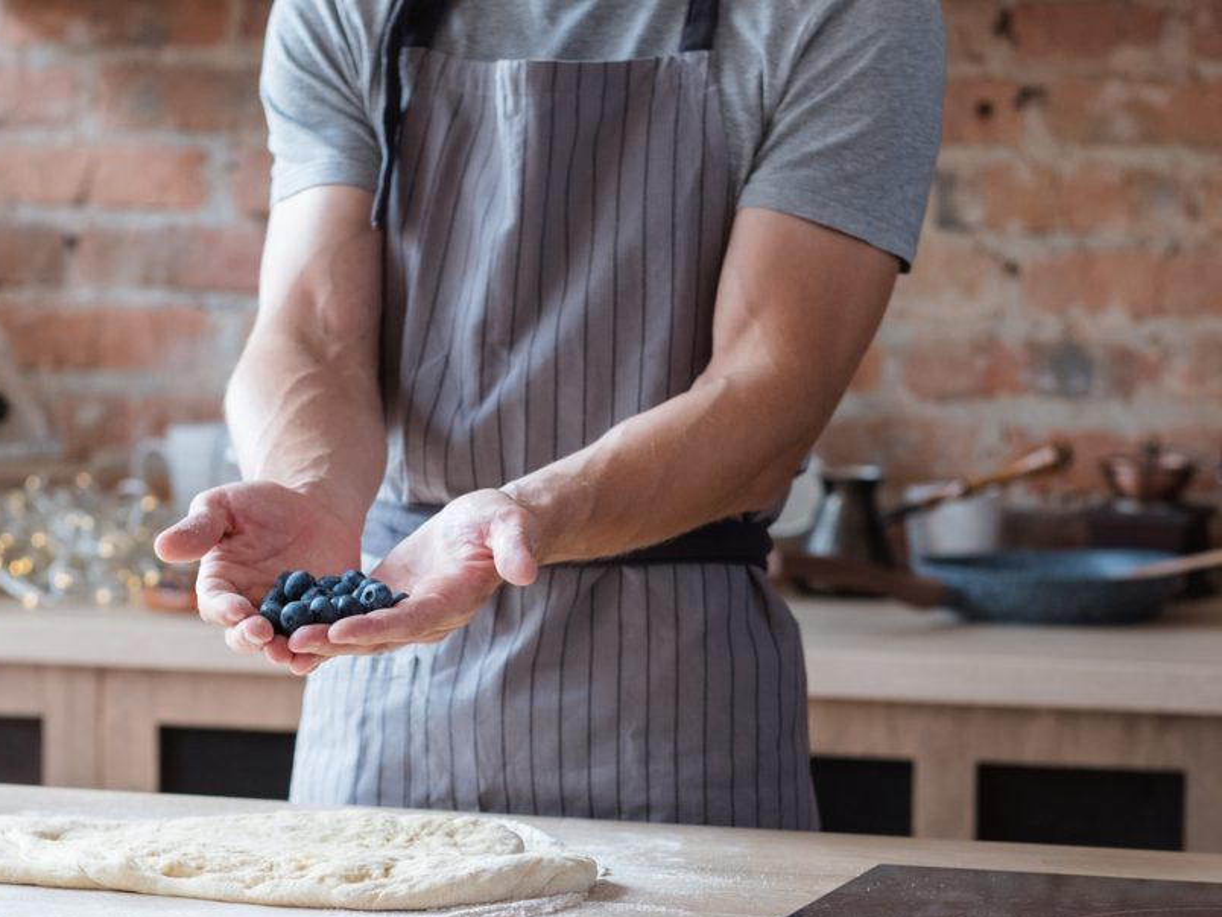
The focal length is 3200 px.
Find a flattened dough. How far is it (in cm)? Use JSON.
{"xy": [269, 859], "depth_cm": 209.7}
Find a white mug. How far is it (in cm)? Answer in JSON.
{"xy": [189, 458], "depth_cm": 329.2}
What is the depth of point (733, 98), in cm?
243.4
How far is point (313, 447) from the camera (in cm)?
239.6
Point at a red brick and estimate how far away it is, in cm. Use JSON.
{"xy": [96, 175], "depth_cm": 346.5}
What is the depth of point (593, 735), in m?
2.38
